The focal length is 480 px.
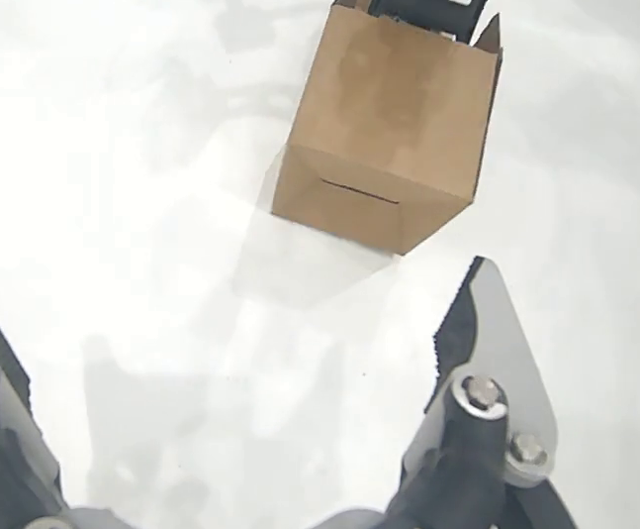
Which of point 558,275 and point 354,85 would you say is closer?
point 354,85

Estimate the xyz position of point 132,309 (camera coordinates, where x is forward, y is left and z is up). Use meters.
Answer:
(0.232, 0.095, -0.023)

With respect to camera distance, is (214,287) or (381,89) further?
(214,287)

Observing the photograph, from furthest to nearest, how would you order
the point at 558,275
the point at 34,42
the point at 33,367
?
the point at 558,275 → the point at 34,42 → the point at 33,367

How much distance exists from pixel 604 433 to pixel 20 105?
384 millimetres

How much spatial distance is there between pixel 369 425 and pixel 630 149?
29.3 cm

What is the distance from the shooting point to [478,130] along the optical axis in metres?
0.228

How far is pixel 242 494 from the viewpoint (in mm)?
222

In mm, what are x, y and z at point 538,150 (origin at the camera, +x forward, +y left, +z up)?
(353, -150, 80)

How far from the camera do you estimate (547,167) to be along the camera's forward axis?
0.350 metres

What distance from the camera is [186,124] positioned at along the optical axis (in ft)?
0.903

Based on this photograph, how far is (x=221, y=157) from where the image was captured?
275mm

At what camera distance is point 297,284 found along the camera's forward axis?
0.868 ft

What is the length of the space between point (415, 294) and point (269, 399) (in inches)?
4.10

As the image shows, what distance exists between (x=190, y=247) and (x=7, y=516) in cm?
20.3

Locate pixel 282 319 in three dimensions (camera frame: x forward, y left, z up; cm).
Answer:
(25.6, 2.0, -2.9)

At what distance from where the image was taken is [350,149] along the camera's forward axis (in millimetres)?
210

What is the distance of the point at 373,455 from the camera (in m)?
0.248

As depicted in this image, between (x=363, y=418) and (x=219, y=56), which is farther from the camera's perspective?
(x=219, y=56)

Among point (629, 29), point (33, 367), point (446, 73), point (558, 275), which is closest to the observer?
point (33, 367)

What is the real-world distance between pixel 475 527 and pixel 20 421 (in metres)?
0.070

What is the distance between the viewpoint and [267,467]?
229mm

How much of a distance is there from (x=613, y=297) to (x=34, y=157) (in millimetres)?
363
